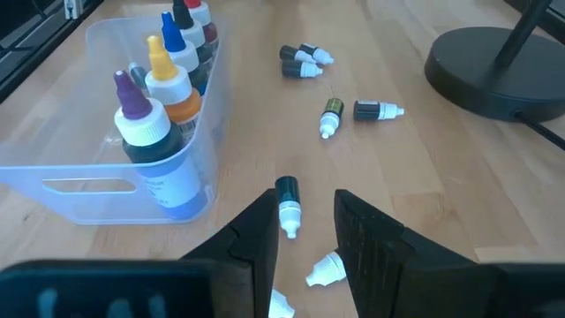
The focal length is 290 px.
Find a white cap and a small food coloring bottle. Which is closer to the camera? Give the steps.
White cap: at (328, 273), depth ≈ 18.3 cm
Small food coloring bottle: at (330, 118), depth ≈ 27.4 cm
Comparison: 18.3 < 27.4
Closer: white cap
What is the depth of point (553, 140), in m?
0.254
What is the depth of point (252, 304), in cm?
6.1
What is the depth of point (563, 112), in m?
0.282
